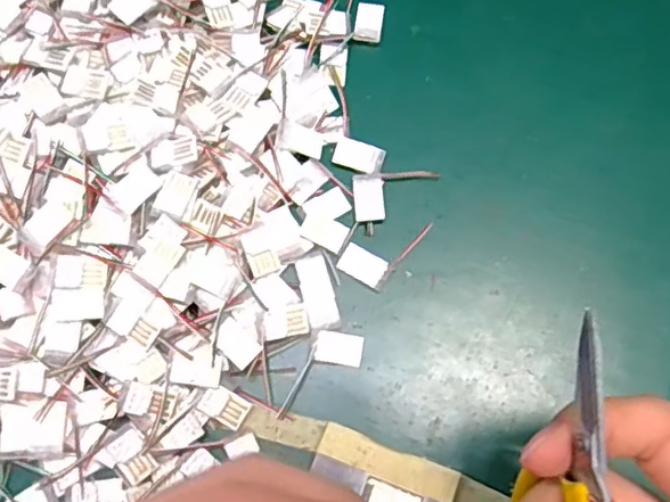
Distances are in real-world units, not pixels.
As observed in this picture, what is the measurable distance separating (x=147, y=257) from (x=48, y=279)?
36 mm

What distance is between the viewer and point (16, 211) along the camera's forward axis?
0.239 m

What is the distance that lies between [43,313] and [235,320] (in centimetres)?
6.8

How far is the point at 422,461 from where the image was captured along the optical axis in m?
0.231

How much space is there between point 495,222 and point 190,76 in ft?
0.445

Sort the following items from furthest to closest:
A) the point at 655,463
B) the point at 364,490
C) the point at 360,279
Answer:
the point at 360,279 → the point at 364,490 → the point at 655,463

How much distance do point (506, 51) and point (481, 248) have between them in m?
0.091

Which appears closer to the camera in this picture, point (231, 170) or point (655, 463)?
point (655, 463)

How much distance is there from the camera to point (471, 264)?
261mm

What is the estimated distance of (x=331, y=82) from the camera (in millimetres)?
279

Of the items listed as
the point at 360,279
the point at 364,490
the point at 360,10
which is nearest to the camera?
the point at 364,490

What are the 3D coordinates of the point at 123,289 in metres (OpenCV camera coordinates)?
(-0.080, 0.015, 0.249)

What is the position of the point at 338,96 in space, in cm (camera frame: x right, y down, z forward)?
(0.2, -6.5, 28.0)

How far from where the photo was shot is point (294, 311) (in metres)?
0.252

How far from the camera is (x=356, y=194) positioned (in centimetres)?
26.4

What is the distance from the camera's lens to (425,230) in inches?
10.33

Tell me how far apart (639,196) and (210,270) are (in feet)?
0.560

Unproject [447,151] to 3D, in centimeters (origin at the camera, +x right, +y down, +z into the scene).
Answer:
(4.6, -4.1, 27.4)

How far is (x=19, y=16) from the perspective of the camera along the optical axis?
267mm

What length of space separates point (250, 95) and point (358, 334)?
104 mm

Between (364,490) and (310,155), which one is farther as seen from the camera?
(310,155)

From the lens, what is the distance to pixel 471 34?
29.1 centimetres

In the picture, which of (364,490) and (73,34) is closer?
(364,490)
